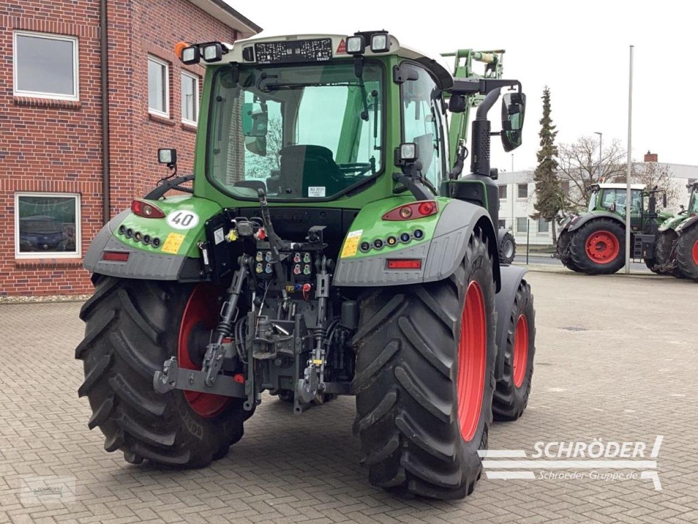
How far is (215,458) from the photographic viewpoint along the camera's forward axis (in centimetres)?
512

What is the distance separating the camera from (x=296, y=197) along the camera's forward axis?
4.88 meters

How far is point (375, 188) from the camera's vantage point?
4762mm

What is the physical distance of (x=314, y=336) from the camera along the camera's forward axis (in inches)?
177

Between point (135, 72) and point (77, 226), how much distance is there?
3.20 metres

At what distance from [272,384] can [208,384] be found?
37 centimetres

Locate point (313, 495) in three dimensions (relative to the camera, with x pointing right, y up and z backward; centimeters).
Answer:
(-20, -132, -446)

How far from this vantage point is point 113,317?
15.0 feet

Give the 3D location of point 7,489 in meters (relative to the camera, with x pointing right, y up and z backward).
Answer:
(-1.93, -1.29, -4.47)

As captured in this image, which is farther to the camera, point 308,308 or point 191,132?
point 191,132

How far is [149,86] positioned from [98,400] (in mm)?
13086

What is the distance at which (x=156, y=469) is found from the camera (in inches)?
192

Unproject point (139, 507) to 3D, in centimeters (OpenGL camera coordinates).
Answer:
(-112, -130, -420)

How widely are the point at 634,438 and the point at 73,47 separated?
12945 millimetres

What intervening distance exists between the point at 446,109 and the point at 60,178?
35.9 feet

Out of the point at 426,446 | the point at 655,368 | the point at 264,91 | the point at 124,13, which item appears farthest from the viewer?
the point at 124,13

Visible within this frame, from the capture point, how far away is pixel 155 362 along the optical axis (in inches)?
179

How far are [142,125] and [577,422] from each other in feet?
39.0

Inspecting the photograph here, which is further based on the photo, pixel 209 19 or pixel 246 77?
pixel 209 19

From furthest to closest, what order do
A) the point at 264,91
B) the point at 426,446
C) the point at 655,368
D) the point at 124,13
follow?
the point at 124,13 → the point at 655,368 → the point at 264,91 → the point at 426,446

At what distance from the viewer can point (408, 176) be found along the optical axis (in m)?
4.72

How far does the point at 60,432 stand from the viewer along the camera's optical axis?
229 inches

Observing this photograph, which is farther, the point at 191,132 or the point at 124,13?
the point at 191,132
